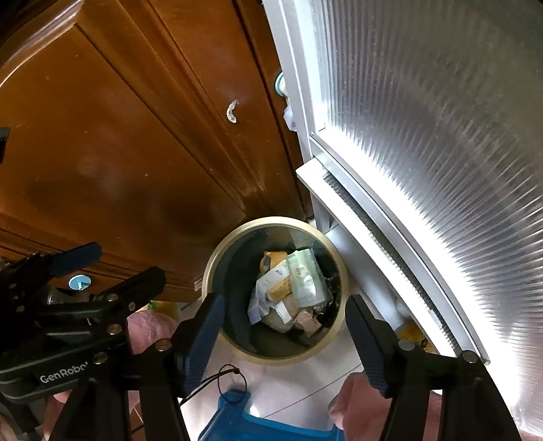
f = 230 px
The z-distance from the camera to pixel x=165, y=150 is 201 millimeters.
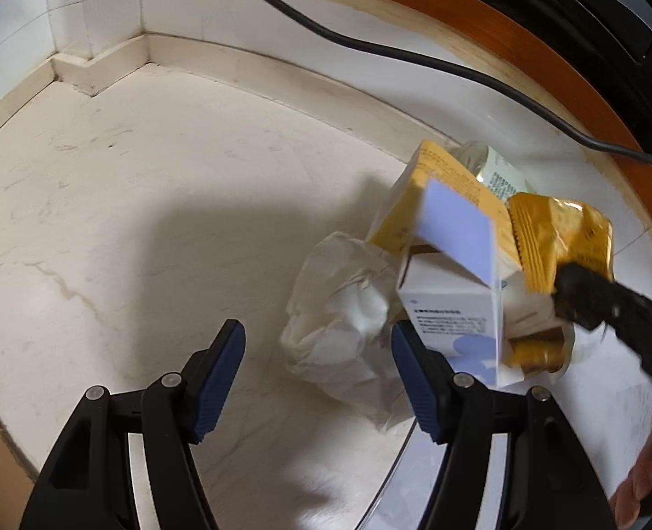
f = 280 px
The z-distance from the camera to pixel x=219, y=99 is 210 millimeters.
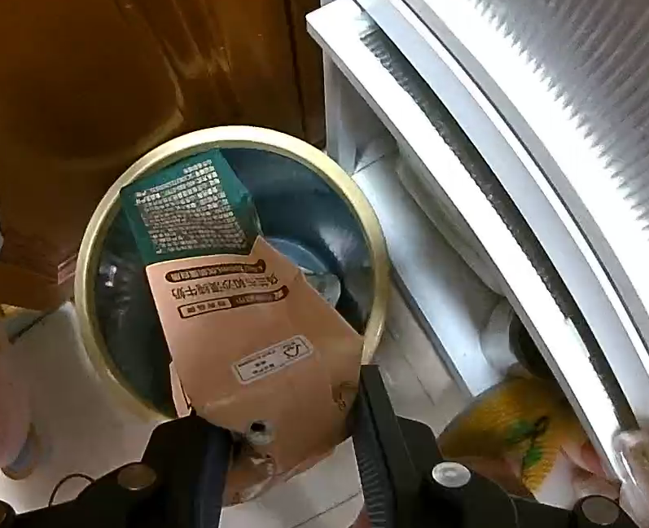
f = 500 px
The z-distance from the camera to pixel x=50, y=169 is 330 millimeters.
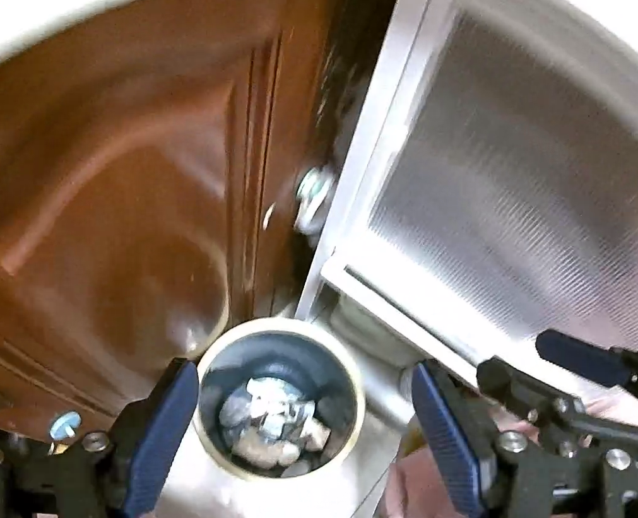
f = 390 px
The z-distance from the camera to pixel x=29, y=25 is 77 millimeters.
